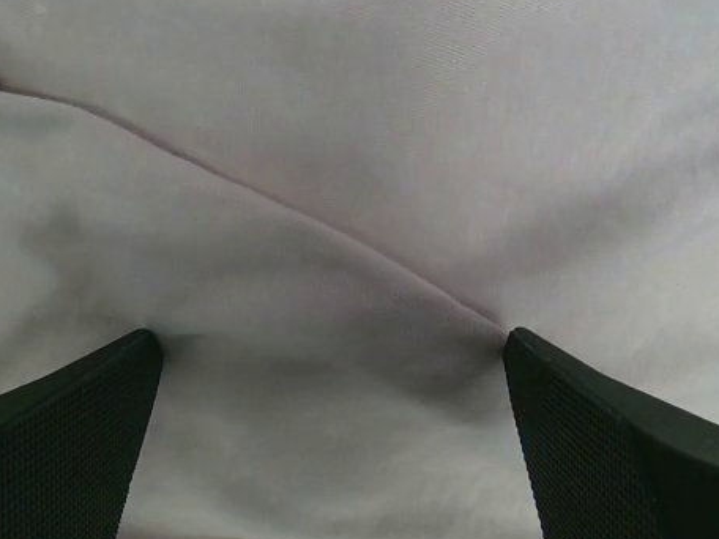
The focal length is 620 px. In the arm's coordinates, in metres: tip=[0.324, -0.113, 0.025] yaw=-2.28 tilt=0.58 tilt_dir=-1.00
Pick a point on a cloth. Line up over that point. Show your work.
Cloth: pixel (328, 133)
Spot straight below the gripper: (321, 328)
Offset right in the picture ~ 0.002 m
Offset up in the picture ~ 0.049 m
Picture right, in the arm's axes = (cos(yaw), sin(yaw)) = (cos(-2.28), sin(-2.28)) = (-0.651, -0.759)
Picture up, in the arm's axes = (-sin(yaw), cos(yaw)) = (0.759, -0.651)
Move = offset right * picture right + offset up * picture up = 0.002 * (-0.651, -0.759) + 0.049 * (0.759, -0.651) = (0.036, -0.033) m
Goal = tip + move = (0.324, -0.113) + (0.036, -0.033) = (0.360, -0.146) m
Distance to move = sqrt(0.036**2 + (-0.033)**2) = 0.049 m
Lined up before the move (within 0.02 m)? 0.049 >= 0.02, so no
